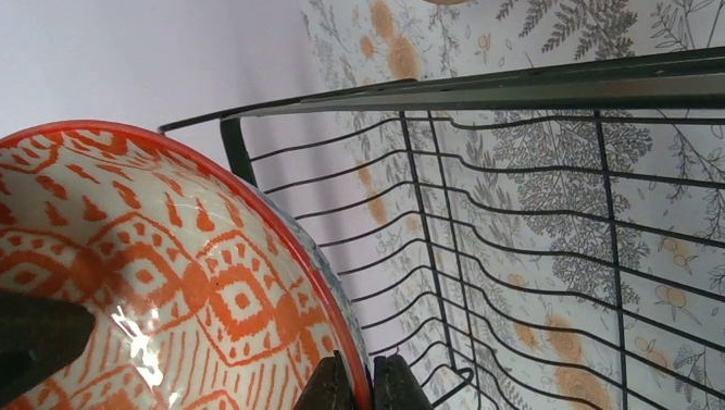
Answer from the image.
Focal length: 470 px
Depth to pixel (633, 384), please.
0.289 meters
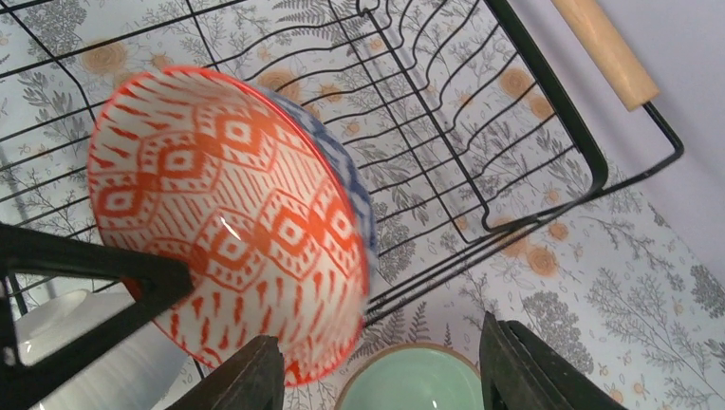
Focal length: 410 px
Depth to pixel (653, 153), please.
0.397 meters
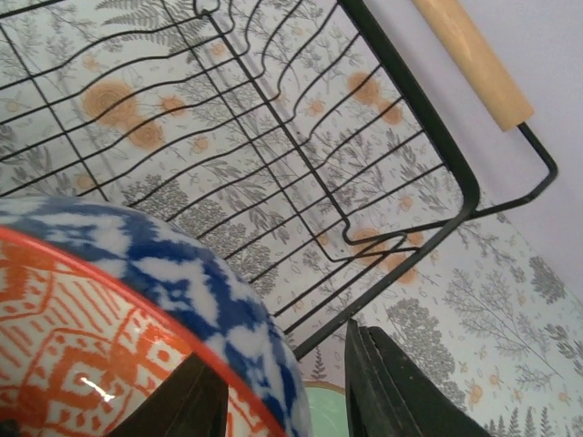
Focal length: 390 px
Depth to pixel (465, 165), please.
0.253 meters
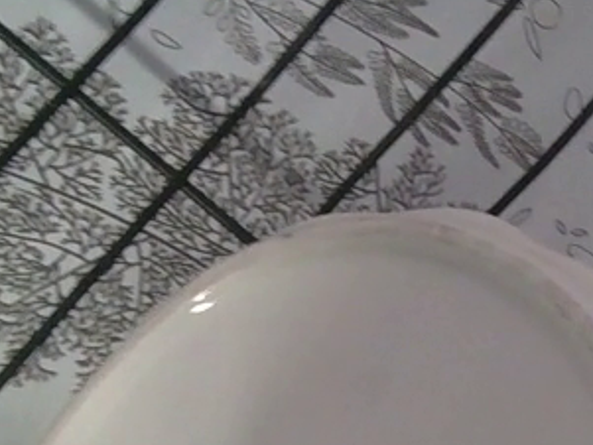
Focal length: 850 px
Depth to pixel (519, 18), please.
0.209 meters
